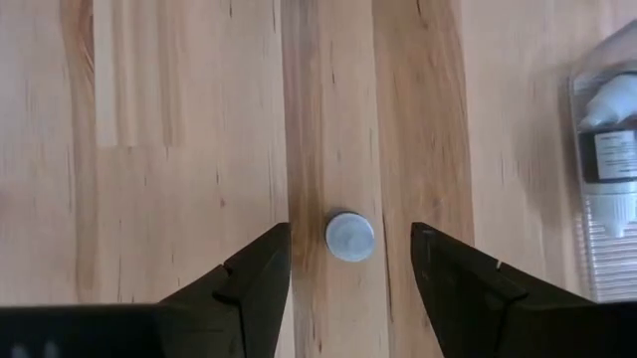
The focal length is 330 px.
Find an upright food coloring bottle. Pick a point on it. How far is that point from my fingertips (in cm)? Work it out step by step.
Where the fingertips would meet: pixel (353, 235), depth ≈ 10.9 cm
Upright food coloring bottle: pixel (350, 239), depth ≈ 14.7 cm
Ahead = object depth − fingertip depth = 14.7 − 10.9 = 3.8 cm
Right of the fingertips ≈ 0.2 cm
Down from the fingertips ≈ 0.8 cm
Straight-line distance = √(ahead² + right² + down²) = √(3.8² + 0.2² + 0.8²) = 3.9 cm
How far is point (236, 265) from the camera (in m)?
0.07
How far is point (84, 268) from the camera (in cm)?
14.8
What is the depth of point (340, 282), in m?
0.15
